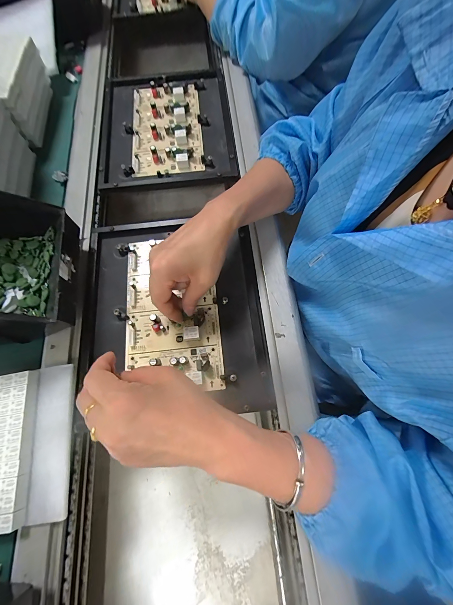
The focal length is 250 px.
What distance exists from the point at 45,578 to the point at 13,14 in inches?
37.93

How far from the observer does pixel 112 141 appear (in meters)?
0.456

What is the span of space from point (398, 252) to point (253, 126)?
40.7cm

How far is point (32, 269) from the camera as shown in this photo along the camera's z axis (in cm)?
33.3

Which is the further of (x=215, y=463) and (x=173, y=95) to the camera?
(x=173, y=95)

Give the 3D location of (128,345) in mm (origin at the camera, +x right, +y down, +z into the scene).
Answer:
(-129, 57, 330)

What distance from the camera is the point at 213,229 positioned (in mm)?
272

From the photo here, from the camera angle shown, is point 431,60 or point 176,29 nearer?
point 431,60

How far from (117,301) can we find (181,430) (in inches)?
8.81

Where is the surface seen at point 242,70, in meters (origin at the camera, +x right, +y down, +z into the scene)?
(0.032, -0.474, 0.510)

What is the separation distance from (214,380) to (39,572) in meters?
0.251

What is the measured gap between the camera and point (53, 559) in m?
0.257

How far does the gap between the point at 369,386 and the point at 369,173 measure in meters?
0.196

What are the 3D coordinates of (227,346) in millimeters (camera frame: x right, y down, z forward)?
(2, 59, 332)

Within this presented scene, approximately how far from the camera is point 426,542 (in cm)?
18.8

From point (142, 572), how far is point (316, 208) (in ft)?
1.679

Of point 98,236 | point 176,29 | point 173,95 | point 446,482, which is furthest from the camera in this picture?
point 176,29

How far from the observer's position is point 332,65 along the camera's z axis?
61.8 cm

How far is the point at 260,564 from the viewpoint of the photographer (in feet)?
1.097

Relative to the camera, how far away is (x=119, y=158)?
44.5 centimetres

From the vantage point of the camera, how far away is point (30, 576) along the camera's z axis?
0.249 m

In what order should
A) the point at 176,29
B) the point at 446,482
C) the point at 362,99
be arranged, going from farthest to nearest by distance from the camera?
the point at 176,29, the point at 362,99, the point at 446,482

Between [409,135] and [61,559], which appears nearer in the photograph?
[409,135]
